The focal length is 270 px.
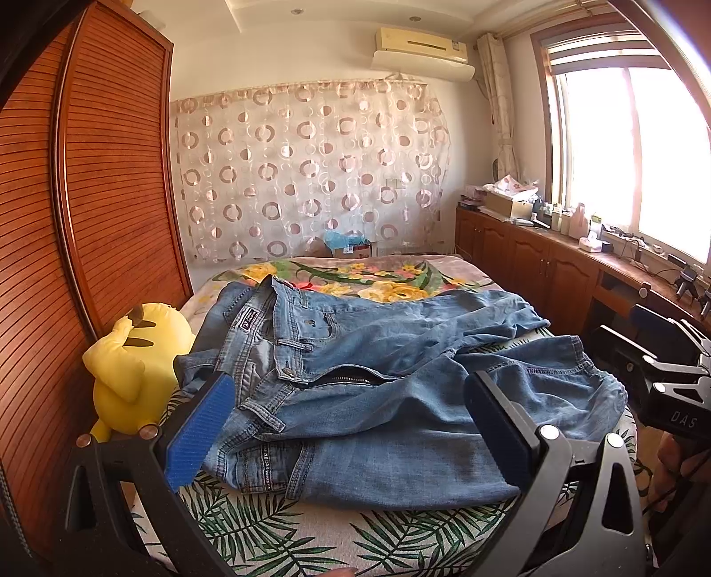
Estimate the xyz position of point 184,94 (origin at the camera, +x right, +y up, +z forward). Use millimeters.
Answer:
(-1220, 1519, 1340)

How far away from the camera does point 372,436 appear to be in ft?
0.80

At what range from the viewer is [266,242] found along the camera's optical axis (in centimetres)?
193.9

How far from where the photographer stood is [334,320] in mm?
452

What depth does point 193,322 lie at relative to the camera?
821 mm

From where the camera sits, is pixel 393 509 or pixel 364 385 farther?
pixel 364 385

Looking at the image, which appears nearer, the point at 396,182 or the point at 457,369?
the point at 457,369

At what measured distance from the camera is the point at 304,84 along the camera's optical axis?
148.8cm

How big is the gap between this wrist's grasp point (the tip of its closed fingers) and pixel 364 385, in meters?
0.18

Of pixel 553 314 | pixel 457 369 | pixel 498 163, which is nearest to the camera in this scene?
pixel 457 369

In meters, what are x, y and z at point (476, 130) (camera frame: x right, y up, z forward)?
(1.035, 1.364, 1.746)

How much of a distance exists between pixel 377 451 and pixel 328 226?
1876mm

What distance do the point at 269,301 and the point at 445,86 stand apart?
86.69 inches

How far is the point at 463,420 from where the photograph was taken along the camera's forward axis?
242 millimetres

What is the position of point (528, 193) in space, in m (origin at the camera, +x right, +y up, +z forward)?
(1.175, 0.684, 1.417)

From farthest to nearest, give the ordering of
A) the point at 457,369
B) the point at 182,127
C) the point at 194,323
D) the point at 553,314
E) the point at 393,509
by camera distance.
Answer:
the point at 182,127
the point at 553,314
the point at 194,323
the point at 457,369
the point at 393,509

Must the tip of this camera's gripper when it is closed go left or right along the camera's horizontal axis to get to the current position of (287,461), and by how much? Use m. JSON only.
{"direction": "left", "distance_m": 0.057}

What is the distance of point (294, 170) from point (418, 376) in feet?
6.01

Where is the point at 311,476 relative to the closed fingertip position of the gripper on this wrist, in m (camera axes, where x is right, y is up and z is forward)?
(-0.031, -0.116, 0.065)

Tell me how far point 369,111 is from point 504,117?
3.329ft

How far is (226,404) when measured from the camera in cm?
9.8

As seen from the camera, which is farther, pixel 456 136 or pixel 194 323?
pixel 456 136

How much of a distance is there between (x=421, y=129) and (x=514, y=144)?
73.7 centimetres

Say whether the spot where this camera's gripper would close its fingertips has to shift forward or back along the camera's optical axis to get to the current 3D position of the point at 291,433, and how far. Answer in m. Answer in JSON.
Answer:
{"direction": "forward", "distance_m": 0.100}

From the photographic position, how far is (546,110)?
112.8 centimetres

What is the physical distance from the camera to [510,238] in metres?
1.46

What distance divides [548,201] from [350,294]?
151.8cm
